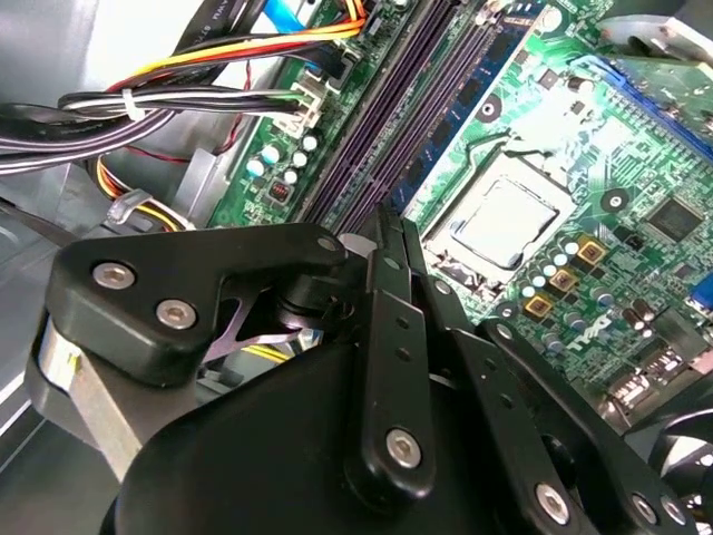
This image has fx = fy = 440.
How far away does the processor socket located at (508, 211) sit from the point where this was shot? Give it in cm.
20.4 cm
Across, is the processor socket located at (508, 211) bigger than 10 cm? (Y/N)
N
